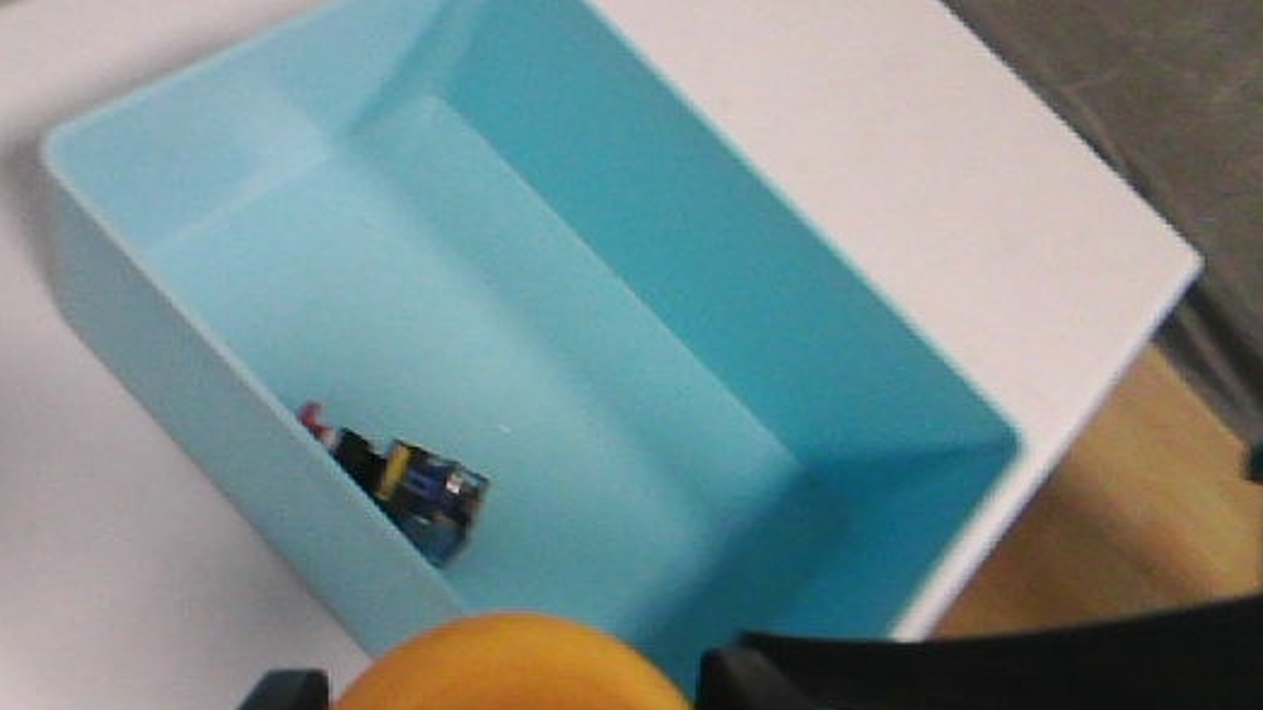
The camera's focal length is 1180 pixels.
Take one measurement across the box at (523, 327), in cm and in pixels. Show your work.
Actual size ≈ 24.6 cm
Edges: (287, 560), (718, 136)
Size in the image = sqrt((718 - 287)^2 + (560 - 136)^2) = 605 px
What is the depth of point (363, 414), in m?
0.488
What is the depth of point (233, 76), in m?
0.424
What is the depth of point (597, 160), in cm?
54.0
